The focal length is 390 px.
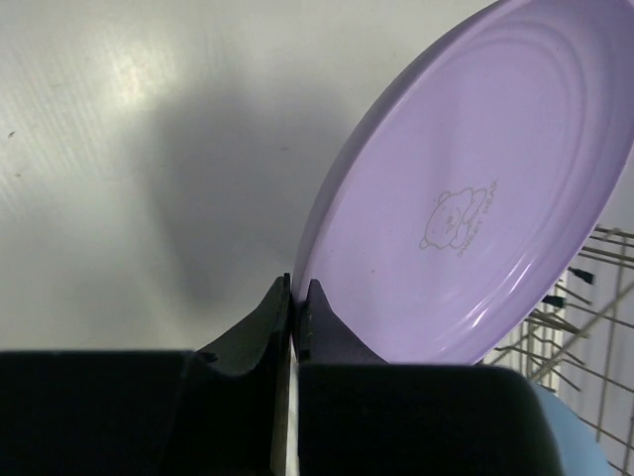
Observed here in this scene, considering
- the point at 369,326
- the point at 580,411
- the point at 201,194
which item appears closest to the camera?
the point at 369,326

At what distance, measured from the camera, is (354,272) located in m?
0.157

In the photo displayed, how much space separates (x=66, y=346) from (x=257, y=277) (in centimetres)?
14.4

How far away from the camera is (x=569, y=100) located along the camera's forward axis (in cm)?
17.0

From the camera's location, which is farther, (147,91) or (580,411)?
(580,411)

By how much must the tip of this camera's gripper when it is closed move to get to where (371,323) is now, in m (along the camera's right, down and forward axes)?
(0.033, 0.022, 0.036)

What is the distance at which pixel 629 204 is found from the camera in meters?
0.512

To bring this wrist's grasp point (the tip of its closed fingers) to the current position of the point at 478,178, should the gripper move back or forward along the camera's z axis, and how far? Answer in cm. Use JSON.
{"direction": "forward", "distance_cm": 2.4}

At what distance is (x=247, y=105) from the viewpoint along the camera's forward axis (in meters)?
0.287

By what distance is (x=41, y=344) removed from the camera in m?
0.256

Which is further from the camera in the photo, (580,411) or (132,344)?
(580,411)

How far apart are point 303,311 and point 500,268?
162 mm

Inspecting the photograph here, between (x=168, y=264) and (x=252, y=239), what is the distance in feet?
0.220

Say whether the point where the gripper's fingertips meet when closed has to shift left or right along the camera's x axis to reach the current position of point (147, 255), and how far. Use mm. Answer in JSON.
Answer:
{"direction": "left", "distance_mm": 115}

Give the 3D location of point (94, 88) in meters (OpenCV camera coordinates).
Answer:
(-0.136, -0.093, 0.236)

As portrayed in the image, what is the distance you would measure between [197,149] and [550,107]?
0.217m

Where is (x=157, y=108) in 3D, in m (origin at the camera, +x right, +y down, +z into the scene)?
(-0.106, -0.088, 0.257)

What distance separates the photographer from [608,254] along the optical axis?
53.9 centimetres

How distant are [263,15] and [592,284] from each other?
601 mm

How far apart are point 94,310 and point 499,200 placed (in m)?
0.266

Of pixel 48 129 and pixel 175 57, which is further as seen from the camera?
pixel 175 57

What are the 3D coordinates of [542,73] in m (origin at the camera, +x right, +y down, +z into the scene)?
(0.090, -0.066, 0.152)

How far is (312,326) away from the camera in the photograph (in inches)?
3.77

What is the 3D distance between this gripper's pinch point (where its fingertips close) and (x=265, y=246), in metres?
0.180

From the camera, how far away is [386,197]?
0.144 metres

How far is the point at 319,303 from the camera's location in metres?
0.114

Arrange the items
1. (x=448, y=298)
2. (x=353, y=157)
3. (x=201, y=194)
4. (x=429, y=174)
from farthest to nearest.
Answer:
1. (x=201, y=194)
2. (x=448, y=298)
3. (x=429, y=174)
4. (x=353, y=157)
